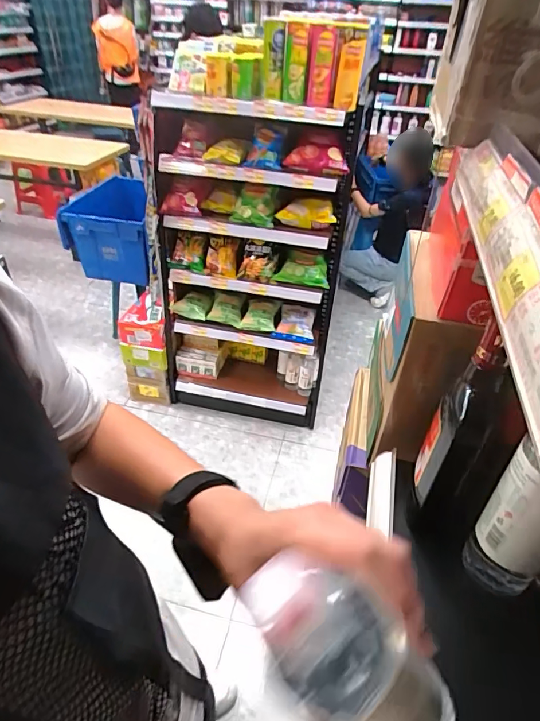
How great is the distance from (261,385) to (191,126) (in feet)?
3.514

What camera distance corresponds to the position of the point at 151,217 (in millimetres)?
1571

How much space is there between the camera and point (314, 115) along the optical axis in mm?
1314

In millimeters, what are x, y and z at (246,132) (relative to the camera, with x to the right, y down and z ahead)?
(-76, -746, 1469)

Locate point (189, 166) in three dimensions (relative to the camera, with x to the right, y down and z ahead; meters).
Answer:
(-0.266, -0.640, 1.481)

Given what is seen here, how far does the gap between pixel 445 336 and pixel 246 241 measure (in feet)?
4.200

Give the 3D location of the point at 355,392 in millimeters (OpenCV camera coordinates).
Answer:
(140, 52, 734)

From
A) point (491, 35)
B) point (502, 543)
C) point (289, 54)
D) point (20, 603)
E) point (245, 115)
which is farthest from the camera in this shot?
point (245, 115)

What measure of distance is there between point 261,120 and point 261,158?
4.36 inches

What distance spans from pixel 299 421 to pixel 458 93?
170.9 centimetres

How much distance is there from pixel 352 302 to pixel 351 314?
0.179 m

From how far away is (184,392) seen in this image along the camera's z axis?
78.71 inches

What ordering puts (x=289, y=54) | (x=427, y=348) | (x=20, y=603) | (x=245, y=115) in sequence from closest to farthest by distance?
(x=20, y=603) < (x=427, y=348) < (x=289, y=54) < (x=245, y=115)

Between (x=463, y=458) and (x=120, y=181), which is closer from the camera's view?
(x=463, y=458)

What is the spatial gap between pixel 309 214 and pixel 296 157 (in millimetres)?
186

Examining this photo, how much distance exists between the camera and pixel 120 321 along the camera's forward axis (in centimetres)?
193.0

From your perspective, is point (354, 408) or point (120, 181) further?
point (120, 181)

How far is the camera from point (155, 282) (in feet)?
5.721

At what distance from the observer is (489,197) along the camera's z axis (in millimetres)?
261

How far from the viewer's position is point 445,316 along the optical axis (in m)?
0.458

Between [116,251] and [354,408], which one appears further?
[116,251]

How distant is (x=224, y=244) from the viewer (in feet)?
5.545

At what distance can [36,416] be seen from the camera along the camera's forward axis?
0.951 ft
